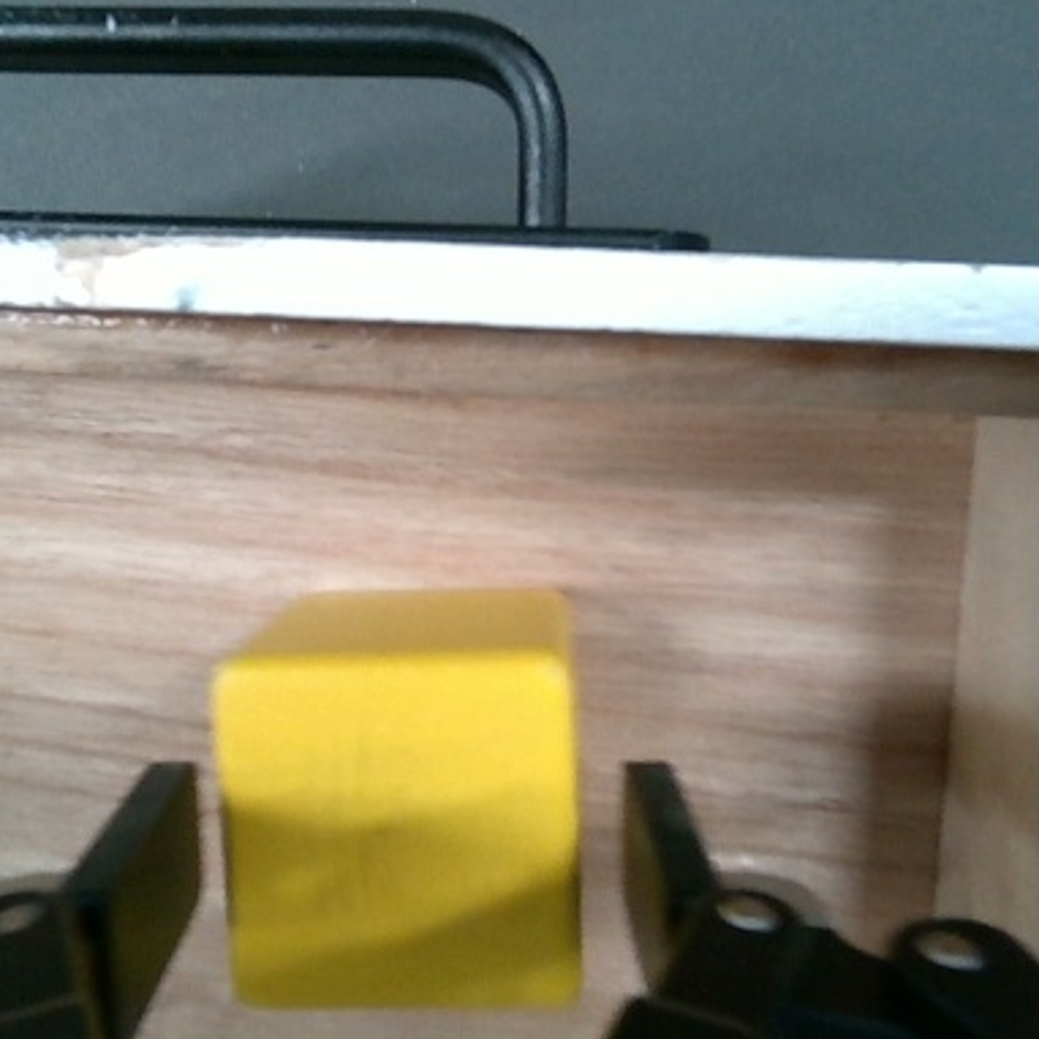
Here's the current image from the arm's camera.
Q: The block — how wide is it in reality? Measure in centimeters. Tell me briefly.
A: The block: about 4.8 cm.
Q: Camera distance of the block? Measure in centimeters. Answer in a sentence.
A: The depth is 14.1 cm.
